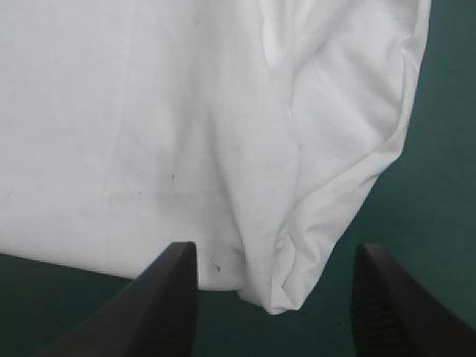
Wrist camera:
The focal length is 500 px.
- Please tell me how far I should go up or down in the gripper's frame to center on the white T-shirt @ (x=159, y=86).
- 9 mm up
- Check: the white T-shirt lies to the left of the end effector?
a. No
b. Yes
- b
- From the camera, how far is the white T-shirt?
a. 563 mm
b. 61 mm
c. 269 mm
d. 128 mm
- c
